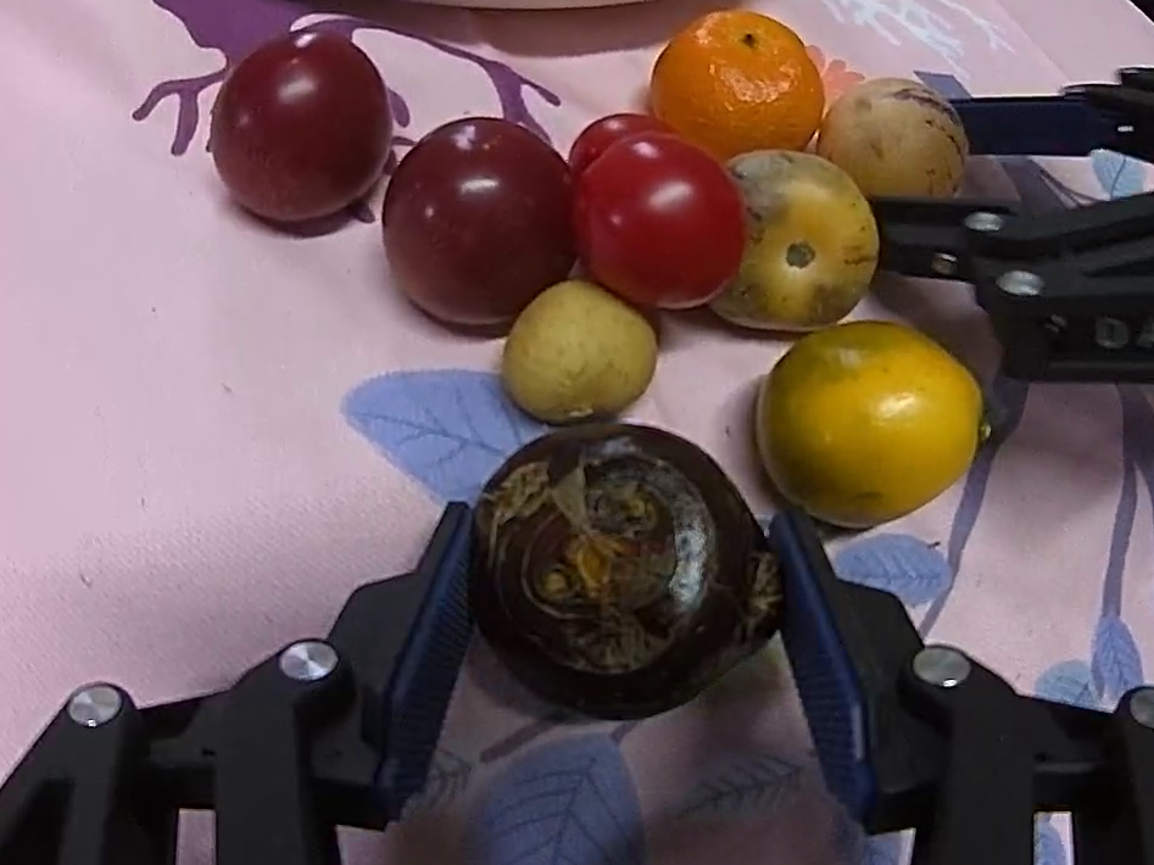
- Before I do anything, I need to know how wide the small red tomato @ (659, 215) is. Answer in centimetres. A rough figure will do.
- 3cm
